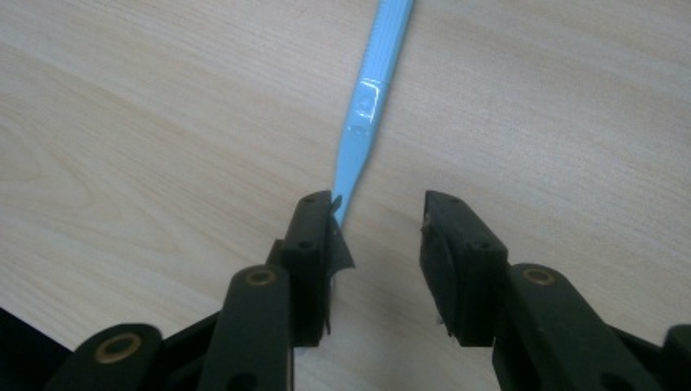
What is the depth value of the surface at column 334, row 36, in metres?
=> 0.140
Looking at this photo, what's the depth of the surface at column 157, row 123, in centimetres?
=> 15.1
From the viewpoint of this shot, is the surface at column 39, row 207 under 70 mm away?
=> Nope
